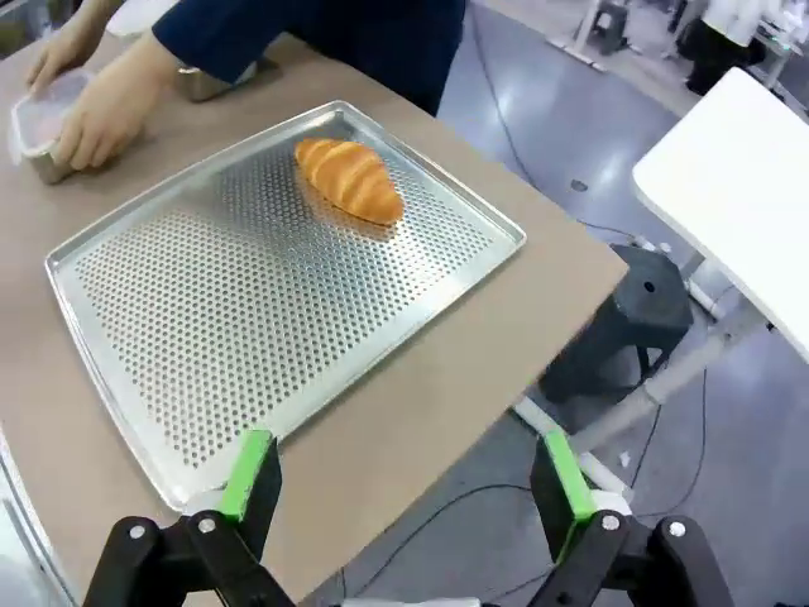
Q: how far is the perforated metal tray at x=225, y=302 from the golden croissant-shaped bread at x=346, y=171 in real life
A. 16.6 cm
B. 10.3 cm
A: A.
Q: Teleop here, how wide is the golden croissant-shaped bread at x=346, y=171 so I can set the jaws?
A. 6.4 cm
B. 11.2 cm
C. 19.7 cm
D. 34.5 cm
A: A.
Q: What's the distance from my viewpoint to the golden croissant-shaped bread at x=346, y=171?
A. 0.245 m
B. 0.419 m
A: B.
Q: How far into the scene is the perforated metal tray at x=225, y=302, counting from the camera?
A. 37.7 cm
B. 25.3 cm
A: A.
